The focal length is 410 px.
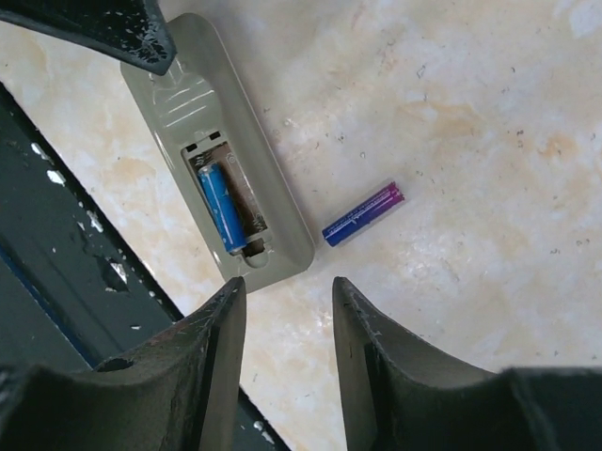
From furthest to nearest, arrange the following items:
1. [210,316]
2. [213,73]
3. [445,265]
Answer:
[445,265]
[213,73]
[210,316]

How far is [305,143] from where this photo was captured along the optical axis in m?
0.203

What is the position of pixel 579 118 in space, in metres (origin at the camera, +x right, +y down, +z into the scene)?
(0.127, -0.049, 0.183)

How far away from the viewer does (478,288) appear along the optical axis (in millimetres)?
206

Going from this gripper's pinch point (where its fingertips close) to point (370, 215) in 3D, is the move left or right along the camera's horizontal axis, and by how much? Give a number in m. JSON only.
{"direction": "right", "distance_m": 0.038}

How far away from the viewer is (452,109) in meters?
0.190

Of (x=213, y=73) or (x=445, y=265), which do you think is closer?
(x=213, y=73)

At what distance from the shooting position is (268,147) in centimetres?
19.4

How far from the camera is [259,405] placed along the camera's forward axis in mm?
239

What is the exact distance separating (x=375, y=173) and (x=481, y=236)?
0.199 feet

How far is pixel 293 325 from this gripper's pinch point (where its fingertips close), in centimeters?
8.3

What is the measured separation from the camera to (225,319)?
0.328ft

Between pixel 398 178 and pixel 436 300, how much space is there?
6.7 cm

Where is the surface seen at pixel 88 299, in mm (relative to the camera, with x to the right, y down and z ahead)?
(-125, 43, 237)

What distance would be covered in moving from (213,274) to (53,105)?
0.411ft

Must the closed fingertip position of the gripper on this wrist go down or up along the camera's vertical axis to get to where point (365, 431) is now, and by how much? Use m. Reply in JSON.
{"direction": "down", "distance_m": 0.018}

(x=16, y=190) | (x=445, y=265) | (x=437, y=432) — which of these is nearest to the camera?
(x=437, y=432)

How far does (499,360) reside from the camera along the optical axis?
0.699 ft

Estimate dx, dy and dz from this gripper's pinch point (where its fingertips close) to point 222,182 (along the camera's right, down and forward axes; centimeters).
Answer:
(-3.3, -4.2, 4.5)

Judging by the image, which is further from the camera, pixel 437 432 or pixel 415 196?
pixel 415 196

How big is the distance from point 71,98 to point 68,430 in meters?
0.221

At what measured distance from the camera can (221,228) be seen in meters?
0.195

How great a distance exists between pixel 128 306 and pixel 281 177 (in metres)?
0.121

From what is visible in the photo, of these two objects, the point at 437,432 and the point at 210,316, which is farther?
the point at 210,316

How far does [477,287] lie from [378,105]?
104mm

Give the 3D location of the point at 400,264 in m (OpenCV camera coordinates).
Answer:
(0.051, 0.020, 0.209)

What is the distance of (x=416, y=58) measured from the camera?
0.615ft
